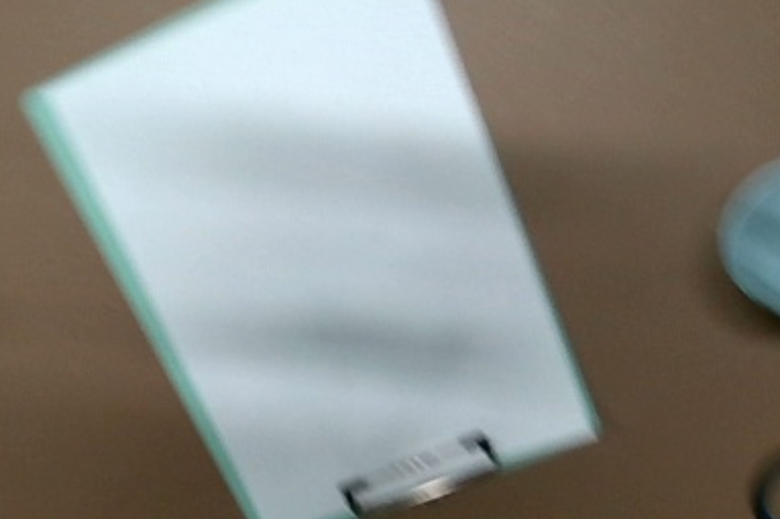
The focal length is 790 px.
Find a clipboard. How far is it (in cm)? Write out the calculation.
Position in the image: (275, 159)
Opposite edges: (208, 1), (458, 488)
Apparent size = √((458 - 208)² + (488 - 1)²) = 547 px
Actual size ≈ 31.0 cm
Distance = focal length × actual size / apparent size = 790 × 31.0 / 547 = 44.8 cm
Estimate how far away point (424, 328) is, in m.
0.455
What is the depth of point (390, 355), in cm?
46.1
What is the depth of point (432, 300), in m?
0.450
